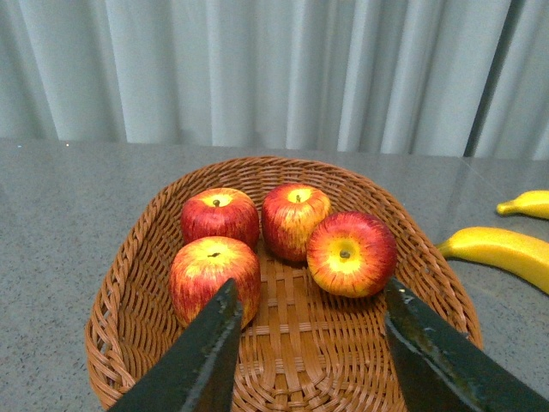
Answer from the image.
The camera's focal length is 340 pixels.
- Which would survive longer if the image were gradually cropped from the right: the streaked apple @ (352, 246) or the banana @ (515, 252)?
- the streaked apple
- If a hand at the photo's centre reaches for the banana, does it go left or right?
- right
